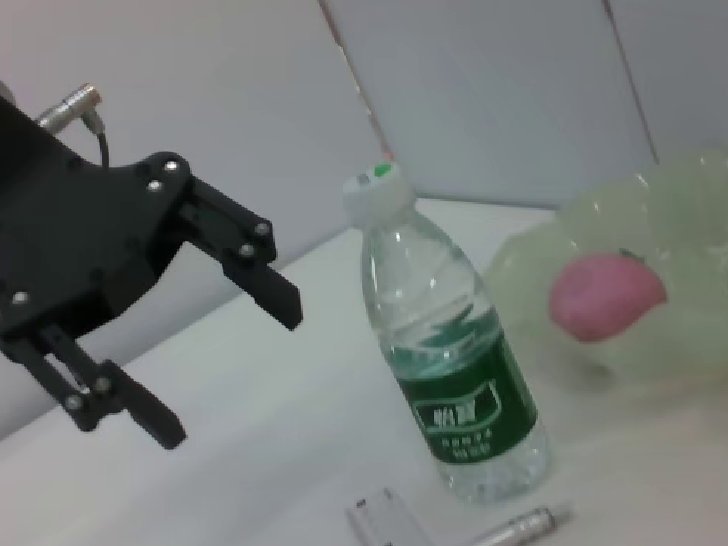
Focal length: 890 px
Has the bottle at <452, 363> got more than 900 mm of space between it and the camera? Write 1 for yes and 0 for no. 0
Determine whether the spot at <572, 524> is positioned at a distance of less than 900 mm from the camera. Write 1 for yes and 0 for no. 1
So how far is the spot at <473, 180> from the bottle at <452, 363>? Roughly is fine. 484 mm
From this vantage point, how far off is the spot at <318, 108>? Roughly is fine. 957 mm
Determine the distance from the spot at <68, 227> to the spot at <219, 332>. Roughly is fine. 507 mm
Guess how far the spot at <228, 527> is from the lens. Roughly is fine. 538 mm
